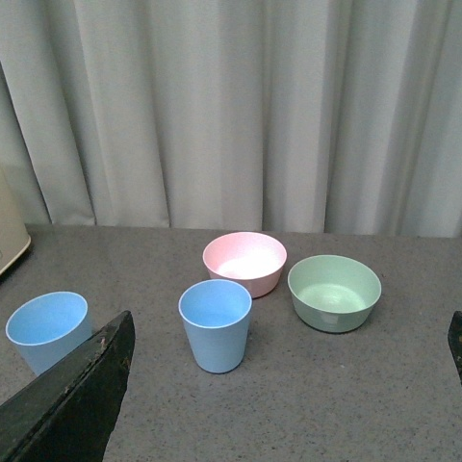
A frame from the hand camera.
**Question:** What does the cup at (215, 307) measure across, in cm? Just the number.
**Answer:** 6.6

**Question:** How big is the cup at (215, 307) along its longest side, in cm? Just the number.
**Answer:** 10.2

**Question:** How far does the cup at (215, 307) lie from the point of view of this shot, in cm? Just the number.
**Answer:** 45.0

